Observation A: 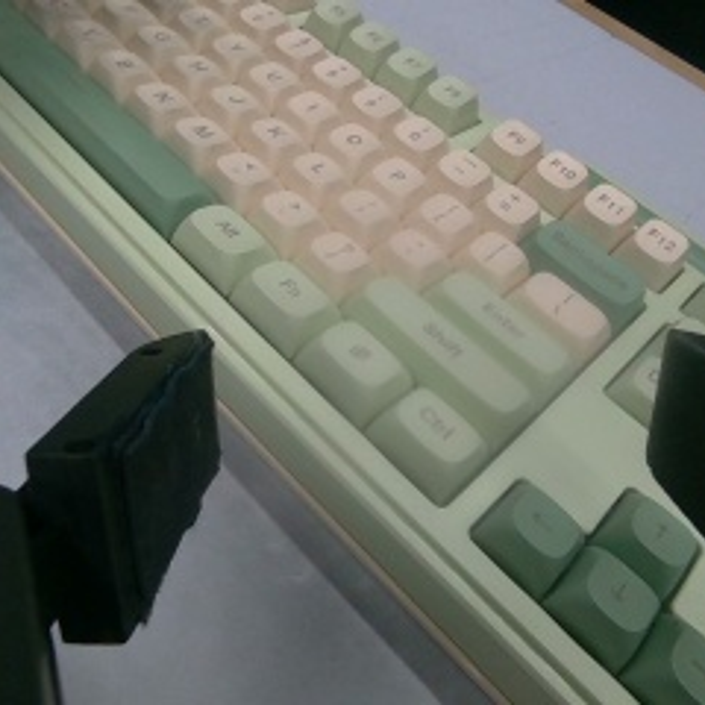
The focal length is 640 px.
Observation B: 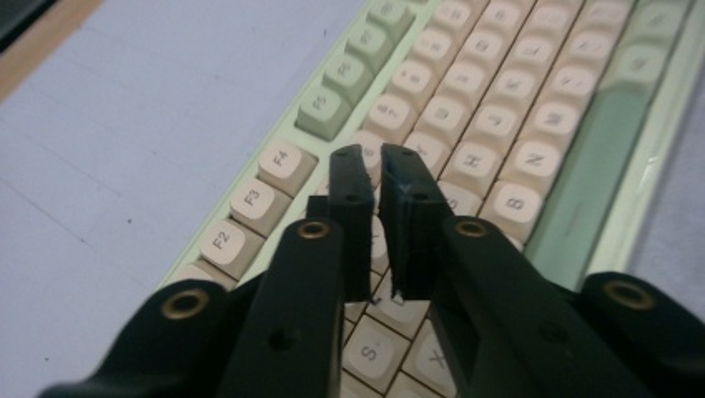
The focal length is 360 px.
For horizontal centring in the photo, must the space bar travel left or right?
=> Left
